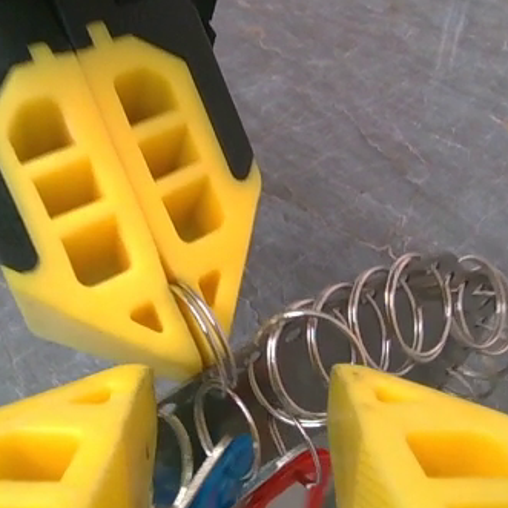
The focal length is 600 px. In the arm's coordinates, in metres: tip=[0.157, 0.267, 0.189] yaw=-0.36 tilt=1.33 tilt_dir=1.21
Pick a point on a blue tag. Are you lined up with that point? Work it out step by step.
Blue tag: at (214, 479)
Spot straight below the gripper: (244, 454)
Gap right in the picture ≈ -0.005 m
Gap up in the picture ≈ -0.003 m
Picture right, in the arm's axes = (cos(yaw), sin(yaw)) = (cos(-0.36), sin(-0.36)) = (0.936, -0.352)
Picture up, in the arm's axes = (-sin(yaw), cos(yaw)) = (0.352, 0.936)
Move = gap right × picture right + gap up × picture up = -0.005 × (0.936, -0.352) + (-0.003) × (0.352, 0.936) = (-0.006, -0.001) m
Target = tip + move = (0.157, 0.267) + (-0.006, -0.001) = (0.151, 0.266) m
Length of the move = √((-0.006)² + (-0.001)²) = 0.006 m
Lined up (within 0.02 m)? 0.006 < 0.02, so yes
